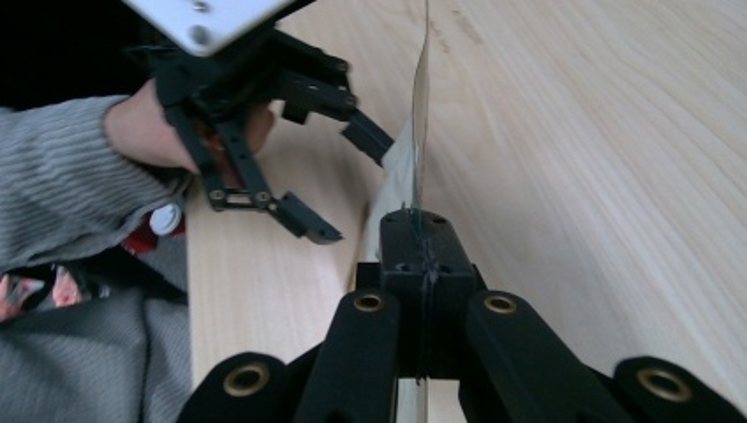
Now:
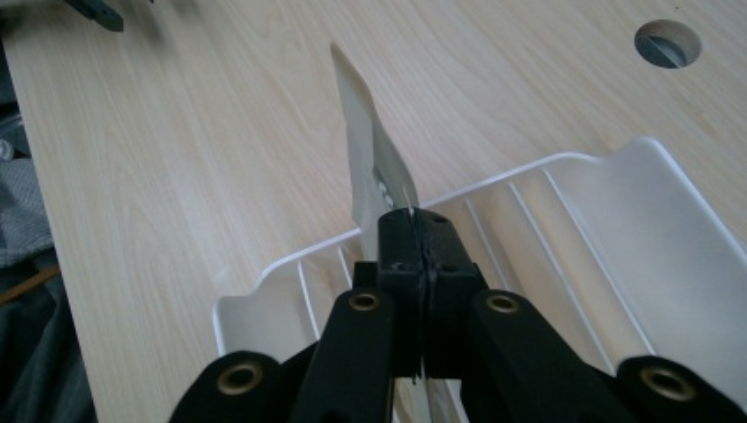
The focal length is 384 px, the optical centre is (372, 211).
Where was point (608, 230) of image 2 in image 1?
out of view
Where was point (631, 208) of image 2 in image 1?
out of view
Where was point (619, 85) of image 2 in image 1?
out of view
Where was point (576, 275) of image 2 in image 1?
out of view
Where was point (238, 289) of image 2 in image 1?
out of view
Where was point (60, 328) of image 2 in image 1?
out of view
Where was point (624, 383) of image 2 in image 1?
on the gripper
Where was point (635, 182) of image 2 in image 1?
out of view
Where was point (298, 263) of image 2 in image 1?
out of view
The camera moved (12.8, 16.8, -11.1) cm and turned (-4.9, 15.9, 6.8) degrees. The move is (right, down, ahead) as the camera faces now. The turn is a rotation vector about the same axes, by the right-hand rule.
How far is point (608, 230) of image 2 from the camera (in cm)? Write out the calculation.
Same point in image 1: out of view, so can't triangulate
Depth ≈ 24.8 cm
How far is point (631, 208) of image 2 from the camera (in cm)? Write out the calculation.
Same point in image 1: out of view, so can't triangulate
Depth ≈ 21.9 cm
